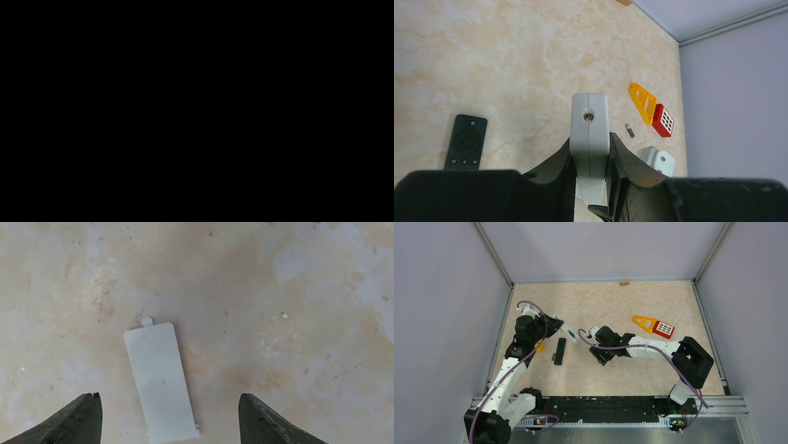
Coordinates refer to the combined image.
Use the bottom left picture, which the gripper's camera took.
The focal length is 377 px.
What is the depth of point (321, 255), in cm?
16.3
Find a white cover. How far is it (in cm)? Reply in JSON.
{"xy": [161, 382], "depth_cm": 18.5}
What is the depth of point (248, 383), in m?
0.183
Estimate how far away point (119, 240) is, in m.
0.166
